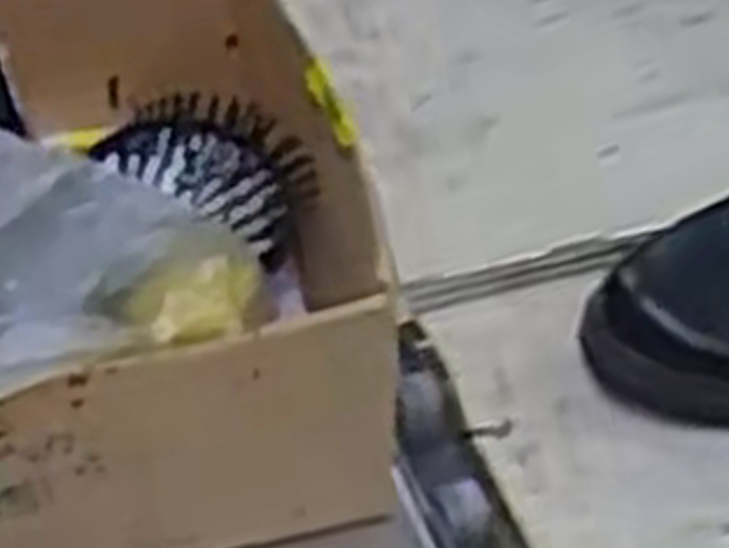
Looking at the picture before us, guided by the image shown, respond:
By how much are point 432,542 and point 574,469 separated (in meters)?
0.074

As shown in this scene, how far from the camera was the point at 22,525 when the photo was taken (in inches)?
23.31

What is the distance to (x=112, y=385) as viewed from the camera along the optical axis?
559 millimetres

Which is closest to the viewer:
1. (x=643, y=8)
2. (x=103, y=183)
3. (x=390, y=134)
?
(x=103, y=183)

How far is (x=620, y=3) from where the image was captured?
0.922 m

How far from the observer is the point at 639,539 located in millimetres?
671

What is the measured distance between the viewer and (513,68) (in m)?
0.878

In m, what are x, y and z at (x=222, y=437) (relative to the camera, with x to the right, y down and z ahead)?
(-0.044, 0.051, 0.590)

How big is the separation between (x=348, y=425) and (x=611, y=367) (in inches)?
6.09

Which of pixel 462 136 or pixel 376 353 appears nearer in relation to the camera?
pixel 376 353

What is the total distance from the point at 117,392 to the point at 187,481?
0.170ft

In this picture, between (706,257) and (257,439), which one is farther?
(706,257)

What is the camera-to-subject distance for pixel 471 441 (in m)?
0.712

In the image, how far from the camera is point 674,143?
852 millimetres

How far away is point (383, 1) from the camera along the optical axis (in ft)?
2.963

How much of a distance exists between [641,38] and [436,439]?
27.9 cm

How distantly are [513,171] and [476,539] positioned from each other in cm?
20.1

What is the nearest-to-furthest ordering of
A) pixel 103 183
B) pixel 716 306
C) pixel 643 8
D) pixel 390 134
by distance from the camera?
pixel 103 183
pixel 716 306
pixel 390 134
pixel 643 8

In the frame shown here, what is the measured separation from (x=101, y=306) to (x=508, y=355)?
0.202m

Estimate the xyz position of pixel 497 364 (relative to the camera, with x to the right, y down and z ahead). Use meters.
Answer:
(0.051, 0.035, 0.723)

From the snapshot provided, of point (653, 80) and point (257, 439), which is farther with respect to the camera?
point (653, 80)

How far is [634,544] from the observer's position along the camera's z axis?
2.198ft

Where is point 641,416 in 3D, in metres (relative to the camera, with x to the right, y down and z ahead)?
(0.106, 0.055, 0.712)
